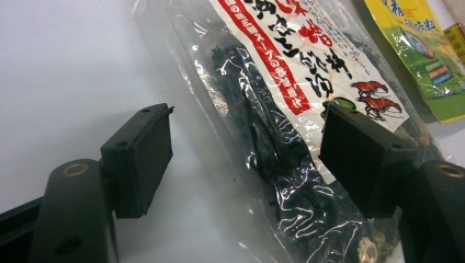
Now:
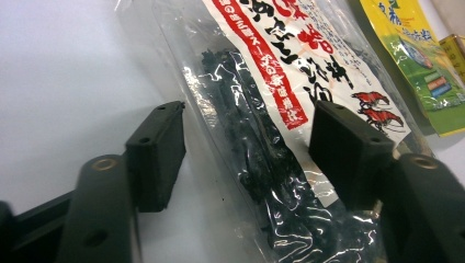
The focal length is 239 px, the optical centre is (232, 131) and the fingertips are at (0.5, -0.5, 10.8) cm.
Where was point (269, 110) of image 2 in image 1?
[275, 98]
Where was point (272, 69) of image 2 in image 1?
[276, 62]
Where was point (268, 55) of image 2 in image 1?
[271, 50]
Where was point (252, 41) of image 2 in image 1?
[257, 37]
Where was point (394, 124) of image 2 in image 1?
[392, 110]
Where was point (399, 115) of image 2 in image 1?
[398, 102]
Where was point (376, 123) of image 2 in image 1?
[374, 109]
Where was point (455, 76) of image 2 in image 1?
[458, 64]
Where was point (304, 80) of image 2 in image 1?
[306, 71]
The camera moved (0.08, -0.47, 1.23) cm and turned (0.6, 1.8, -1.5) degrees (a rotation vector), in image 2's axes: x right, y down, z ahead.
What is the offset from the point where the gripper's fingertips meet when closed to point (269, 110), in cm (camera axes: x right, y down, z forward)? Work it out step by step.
Same point in image 1: (275, 98)
Lens distortion: small
Without the rotation = (275, 98) rotated by (-0.6, -1.8, 1.5) degrees = (268, 102)
Parallax in y = 102 − 110 = -8 px, too small to triangulate
Estimated depth ≈ 10.3 cm
Right of the camera = (x − centre x) × depth ÷ focal length = (269 − 232) × 10.3 ÷ 239 = 1.6 cm
Down from the camera = (y − centre y) × depth ÷ focal length = (110 − 131) × 10.3 ÷ 239 = -0.9 cm
Offset = (right, down, depth) − fingertips = (1.6, -0.9, 10.3) − (0.5, -0.5, 10.8) = (1.1, -0.4, -0.5) cm
Between the fingers? yes
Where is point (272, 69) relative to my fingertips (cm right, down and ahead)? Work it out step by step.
Same point in image 1: (276, 62)
Lens distortion: small
Without the rotation = (276, 62) rotated by (-0.6, -1.8, 1.5) degrees = (270, 66)
Parallax in y = 66 − 69 = -3 px, too small to triangulate
Estimated depth ≈ 11.3 cm
Right of the camera = (x − centre x) × depth ÷ focal length = (272 − 232) × 11.3 ÷ 239 = 1.9 cm
Down from the camera = (y − centre y) × depth ÷ focal length = (69 − 131) × 11.3 ÷ 239 = -2.9 cm
Offset = (right, down, depth) − fingertips = (1.9, -2.9, 11.3) − (0.5, -0.5, 10.8) = (1.4, -2.4, 0.5) cm
Between the fingers? no
